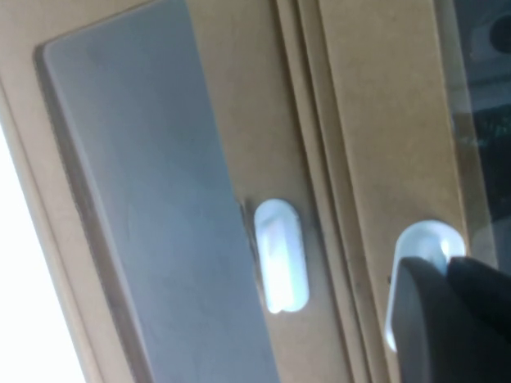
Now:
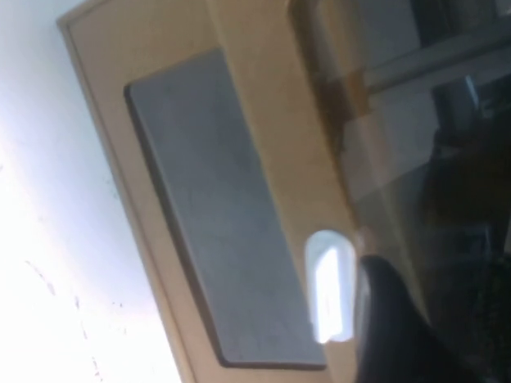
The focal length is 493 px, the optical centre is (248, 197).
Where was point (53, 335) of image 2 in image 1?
out of view
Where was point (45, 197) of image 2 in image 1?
out of view
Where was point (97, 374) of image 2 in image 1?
out of view
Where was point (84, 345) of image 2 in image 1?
out of view
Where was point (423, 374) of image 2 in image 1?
on the gripper
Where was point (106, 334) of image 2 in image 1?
out of view
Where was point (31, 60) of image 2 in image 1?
out of view
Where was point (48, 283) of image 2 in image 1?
out of view
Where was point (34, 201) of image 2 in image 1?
out of view
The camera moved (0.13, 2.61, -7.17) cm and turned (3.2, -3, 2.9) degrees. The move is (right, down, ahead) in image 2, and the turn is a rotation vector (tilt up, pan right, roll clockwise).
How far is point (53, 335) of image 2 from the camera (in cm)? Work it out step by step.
Match in image 1: out of view, so can't triangulate
Estimated depth ≈ 25.6 cm
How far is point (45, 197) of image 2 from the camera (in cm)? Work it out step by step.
Match in image 1: out of view, so can't triangulate
Estimated depth ≈ 26.8 cm
